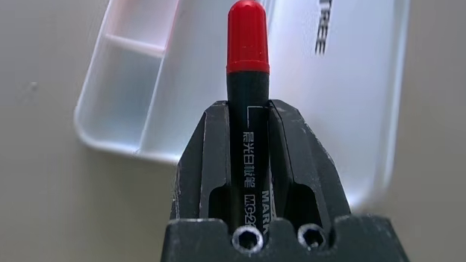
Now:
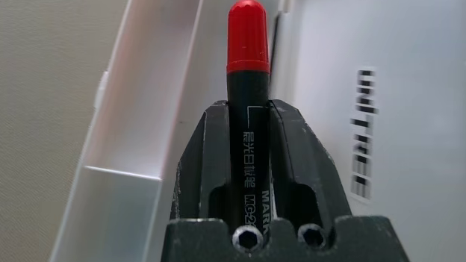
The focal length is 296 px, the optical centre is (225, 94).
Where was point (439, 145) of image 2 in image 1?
[377, 0]
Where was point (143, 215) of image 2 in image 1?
[151, 80]
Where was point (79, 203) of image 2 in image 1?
[100, 66]
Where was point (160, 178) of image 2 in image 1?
[165, 53]
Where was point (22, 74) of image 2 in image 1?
out of view
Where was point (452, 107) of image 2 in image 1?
out of view
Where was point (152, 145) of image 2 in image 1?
[159, 28]
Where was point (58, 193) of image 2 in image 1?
[81, 62]
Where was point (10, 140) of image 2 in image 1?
[39, 17]
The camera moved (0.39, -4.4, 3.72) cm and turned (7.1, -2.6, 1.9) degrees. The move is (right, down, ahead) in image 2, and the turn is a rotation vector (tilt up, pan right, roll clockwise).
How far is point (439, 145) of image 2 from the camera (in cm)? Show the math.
Match in image 1: (377, 0)
Lens distortion: small
Without the rotation = (377, 0) rotated by (-7.1, 2.6, -1.9) degrees = (387, 32)
Shift in y = 32 - 145 = -113 px
Pixels from centre = 32 - 94 = -62 px
Depth = (focal length * move down - pixels from centre * move ahead) / shift = (296 * (-4.4) - (-62) * 3.72) / (-113) = (-1302.4 - (-230.64)) / (-113) = -1071.76 / (-113) = 9.5 cm
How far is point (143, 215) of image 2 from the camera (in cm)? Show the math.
Match in image 1: (151, 80)
Lens distortion: small
Without the rotation = (151, 80) rotated by (-7.1, 2.6, -1.9) degrees = (165, 119)
Shift in y = 119 - 215 = -96 px
Pixels from centre = 119 - 94 = 25 px
Depth = (focal length * move down - pixels from centre * move ahead) / shift = (296 * (-4.4) - 25 * 3.72) / (-96) = (-1302.4 - 93) / (-96) = -1395.4 / (-96) = 14.5 cm
